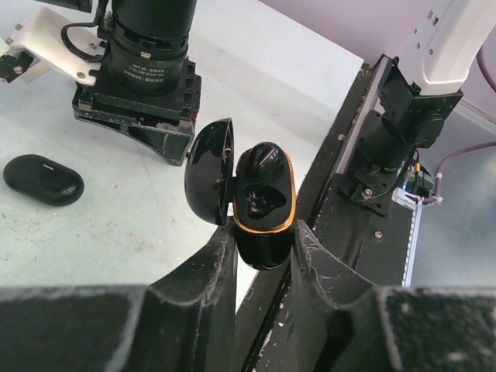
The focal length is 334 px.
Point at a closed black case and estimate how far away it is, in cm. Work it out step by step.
Position in the image: (43, 180)
Edges: (35, 199), (52, 160)
Size in the image = sqrt((52 - 35)**2 + (199 - 160)**2) = 43 px
True size ~ 3.8 cm
Depth = focal length * true size / size in the image = 334 * 3.8 / 43 = 29.5 cm
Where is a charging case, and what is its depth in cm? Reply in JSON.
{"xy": [262, 203], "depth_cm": 12.1}
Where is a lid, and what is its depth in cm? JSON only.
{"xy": [209, 180], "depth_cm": 11.0}
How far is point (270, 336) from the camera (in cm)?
30.0
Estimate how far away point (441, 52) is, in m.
0.316
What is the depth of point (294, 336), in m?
0.305
